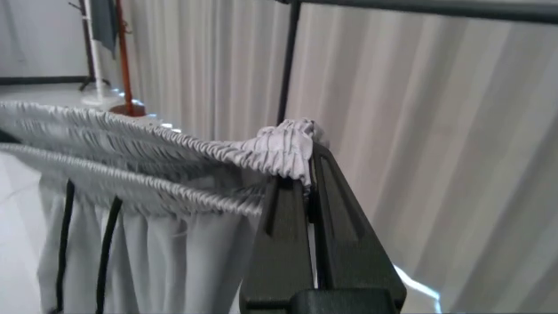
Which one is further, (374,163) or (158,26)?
(158,26)

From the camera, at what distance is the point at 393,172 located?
124.4 cm

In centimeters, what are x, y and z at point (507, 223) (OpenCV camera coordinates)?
(79.0, 23.0, 98.0)

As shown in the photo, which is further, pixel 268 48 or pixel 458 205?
pixel 268 48

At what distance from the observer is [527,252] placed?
0.96m

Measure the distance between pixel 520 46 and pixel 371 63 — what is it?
493 millimetres

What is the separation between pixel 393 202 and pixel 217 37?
57.62 inches

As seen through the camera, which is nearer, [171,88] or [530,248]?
[530,248]

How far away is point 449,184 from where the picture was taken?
110.8cm

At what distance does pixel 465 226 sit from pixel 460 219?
3.1 centimetres

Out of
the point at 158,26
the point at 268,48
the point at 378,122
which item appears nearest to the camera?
the point at 378,122

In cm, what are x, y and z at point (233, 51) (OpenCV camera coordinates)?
(-29.2, -67.6, 184.8)

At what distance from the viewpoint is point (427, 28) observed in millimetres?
1030

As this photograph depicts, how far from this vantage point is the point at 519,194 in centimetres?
94.1

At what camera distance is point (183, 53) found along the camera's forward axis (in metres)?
2.23

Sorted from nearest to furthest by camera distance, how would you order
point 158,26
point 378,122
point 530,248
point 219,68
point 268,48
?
1. point 530,248
2. point 378,122
3. point 268,48
4. point 219,68
5. point 158,26

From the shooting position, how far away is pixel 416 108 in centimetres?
113.1

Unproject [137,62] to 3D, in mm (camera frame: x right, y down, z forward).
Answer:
(-1453, -965, 2945)

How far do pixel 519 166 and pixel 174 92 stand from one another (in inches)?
92.52

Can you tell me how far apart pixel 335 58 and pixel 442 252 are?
3.123 feet

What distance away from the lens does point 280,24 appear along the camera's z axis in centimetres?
153.3

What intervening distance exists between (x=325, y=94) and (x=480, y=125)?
25.92 inches

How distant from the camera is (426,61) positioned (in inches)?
41.89
